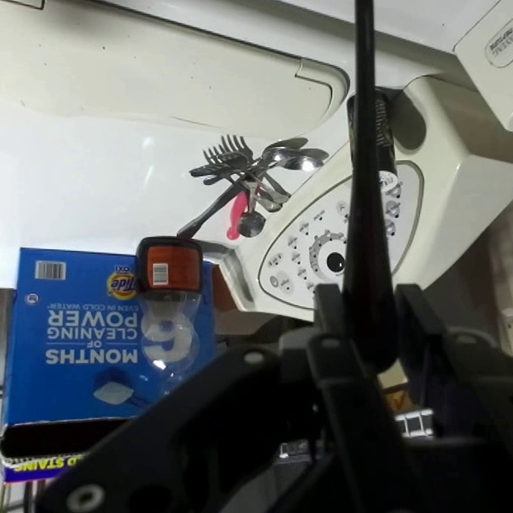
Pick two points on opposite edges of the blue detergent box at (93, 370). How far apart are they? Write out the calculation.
Actual size ~ 21.3 cm
Edges: (6, 363), (165, 377)
Apparent size = sqrt((165 - 6)**2 + (377 - 363)**2) = 160 px
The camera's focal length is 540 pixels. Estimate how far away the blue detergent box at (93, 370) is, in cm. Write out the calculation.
Depth = focal length * actual size / apparent size = 540 * 21.3 / 160 = 71.9 cm
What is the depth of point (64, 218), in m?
0.72
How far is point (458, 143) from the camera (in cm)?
49.4
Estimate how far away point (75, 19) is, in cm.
39.4
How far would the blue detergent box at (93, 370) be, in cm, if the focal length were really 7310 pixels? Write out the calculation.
Depth = focal length * actual size / apparent size = 7310 * 21.3 / 160 = 973.1 cm
